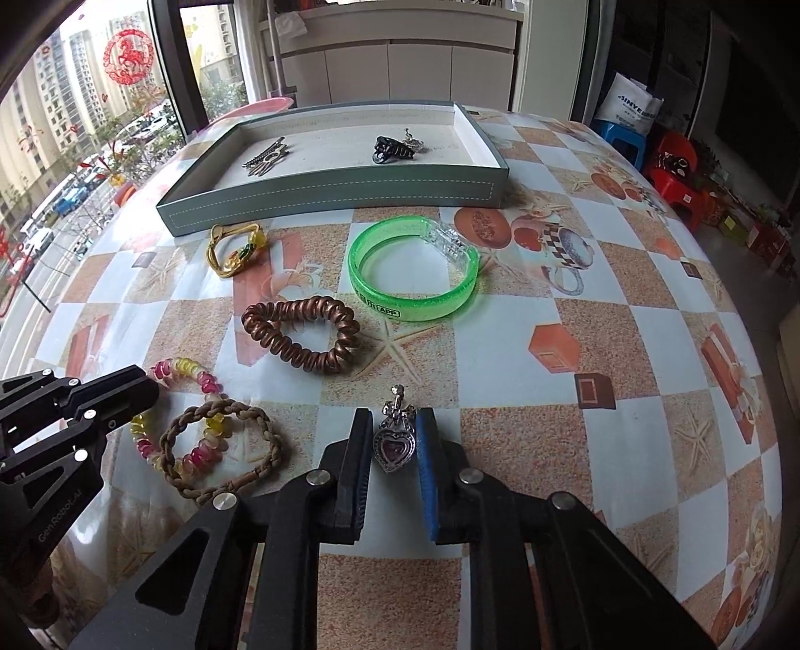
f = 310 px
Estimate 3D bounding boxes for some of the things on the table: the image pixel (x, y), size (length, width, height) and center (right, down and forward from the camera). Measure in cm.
brown spiral hair tie: [261, 321]; [5.6, 3.5, 2.3]; [-4.7, 0.3, 14.2] cm

